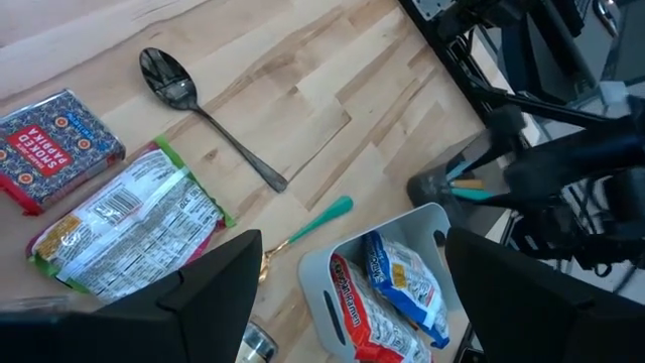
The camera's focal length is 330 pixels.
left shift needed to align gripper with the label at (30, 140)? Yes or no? Yes.
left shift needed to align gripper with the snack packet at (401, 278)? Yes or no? No.
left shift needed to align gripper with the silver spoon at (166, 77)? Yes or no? Yes.
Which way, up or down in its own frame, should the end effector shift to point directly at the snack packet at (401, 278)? down
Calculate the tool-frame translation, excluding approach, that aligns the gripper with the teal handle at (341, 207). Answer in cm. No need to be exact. 1 right and 12 down
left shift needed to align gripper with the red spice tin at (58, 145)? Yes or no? Yes.
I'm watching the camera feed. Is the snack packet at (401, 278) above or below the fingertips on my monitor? Below.
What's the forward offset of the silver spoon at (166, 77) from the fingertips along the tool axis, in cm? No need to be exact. 25
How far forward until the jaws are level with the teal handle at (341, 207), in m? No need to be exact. 0.30
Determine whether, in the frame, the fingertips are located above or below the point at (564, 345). Above.
